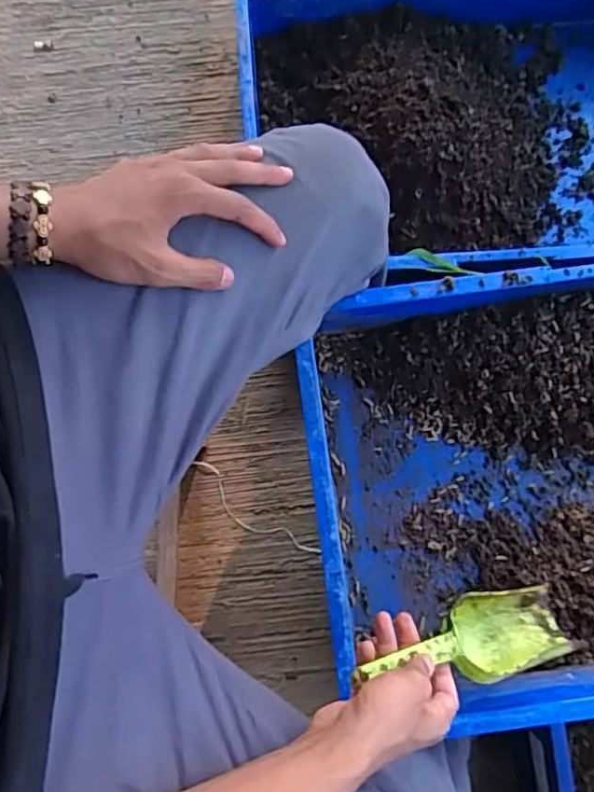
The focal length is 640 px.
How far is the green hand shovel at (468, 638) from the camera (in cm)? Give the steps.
Edge pixels: (356, 678), (550, 607)
True size ≈ 18.4 cm
Size in pixels = √((550 − 356)² + (678 − 607)²) = 207 px
Depth = focal length × true size ÷ size in pixels = 640 × 18.4 ÷ 207 = 56.9 cm
